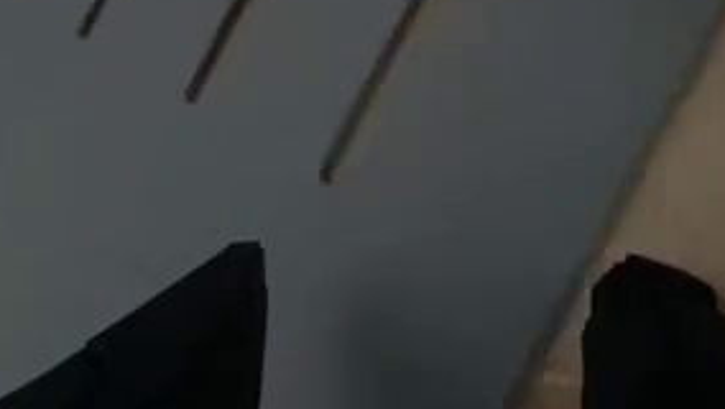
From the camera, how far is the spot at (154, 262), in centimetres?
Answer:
14.8 cm
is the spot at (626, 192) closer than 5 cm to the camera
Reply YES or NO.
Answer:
NO
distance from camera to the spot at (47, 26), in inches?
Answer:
6.7 in
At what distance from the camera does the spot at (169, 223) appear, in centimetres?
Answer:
14.8 cm
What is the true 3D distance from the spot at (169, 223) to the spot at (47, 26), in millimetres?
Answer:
57 mm
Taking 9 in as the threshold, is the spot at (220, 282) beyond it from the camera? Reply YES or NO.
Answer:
NO
